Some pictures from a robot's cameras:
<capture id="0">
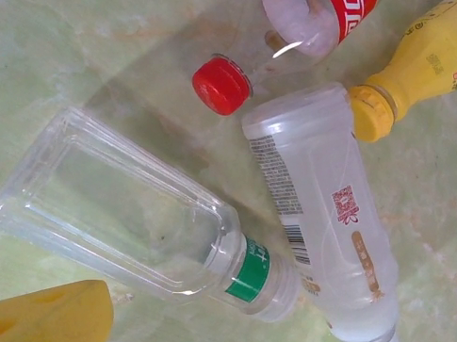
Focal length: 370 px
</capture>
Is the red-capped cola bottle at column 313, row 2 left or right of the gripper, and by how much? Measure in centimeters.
1.2 right
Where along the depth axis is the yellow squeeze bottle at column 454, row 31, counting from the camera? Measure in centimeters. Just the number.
27.6
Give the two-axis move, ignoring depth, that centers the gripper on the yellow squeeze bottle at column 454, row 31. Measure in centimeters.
12.2 right, 2.3 up
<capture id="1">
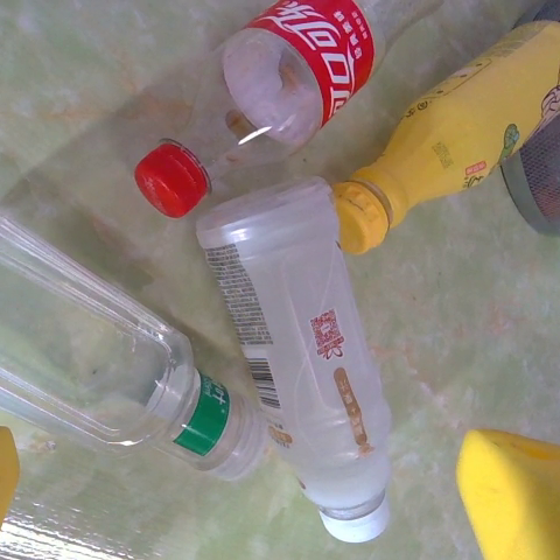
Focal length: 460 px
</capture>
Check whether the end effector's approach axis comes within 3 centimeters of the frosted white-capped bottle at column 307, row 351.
No.
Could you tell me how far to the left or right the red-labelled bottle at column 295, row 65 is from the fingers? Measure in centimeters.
2.4 right
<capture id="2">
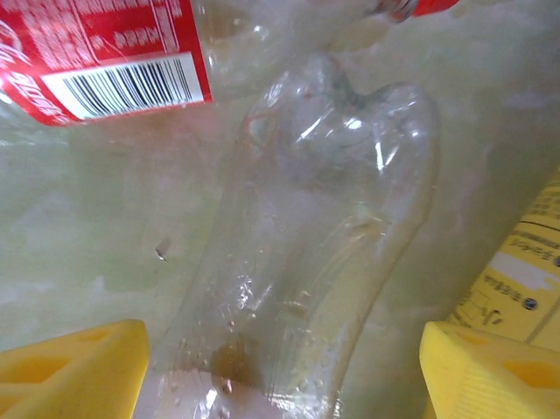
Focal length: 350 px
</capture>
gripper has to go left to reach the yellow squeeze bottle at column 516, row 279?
No.
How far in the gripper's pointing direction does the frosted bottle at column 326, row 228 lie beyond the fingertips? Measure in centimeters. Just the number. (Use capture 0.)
10.4
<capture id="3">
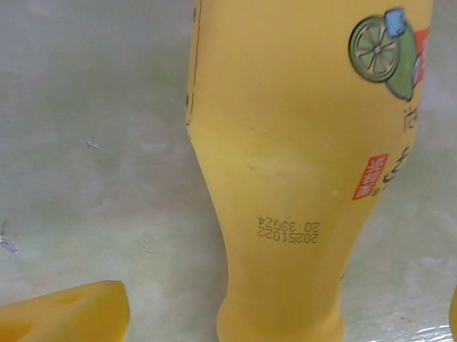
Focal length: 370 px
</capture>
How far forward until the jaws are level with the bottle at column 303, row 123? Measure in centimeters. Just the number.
0.7
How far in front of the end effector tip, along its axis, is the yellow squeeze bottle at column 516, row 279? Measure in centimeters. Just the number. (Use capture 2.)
1.9
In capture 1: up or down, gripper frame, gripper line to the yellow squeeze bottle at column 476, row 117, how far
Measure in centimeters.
2.6 up
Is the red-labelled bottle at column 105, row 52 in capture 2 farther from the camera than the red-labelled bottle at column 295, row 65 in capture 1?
No.
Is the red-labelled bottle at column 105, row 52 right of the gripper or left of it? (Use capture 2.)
left
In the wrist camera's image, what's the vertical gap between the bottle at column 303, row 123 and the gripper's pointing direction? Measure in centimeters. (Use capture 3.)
4.0 up
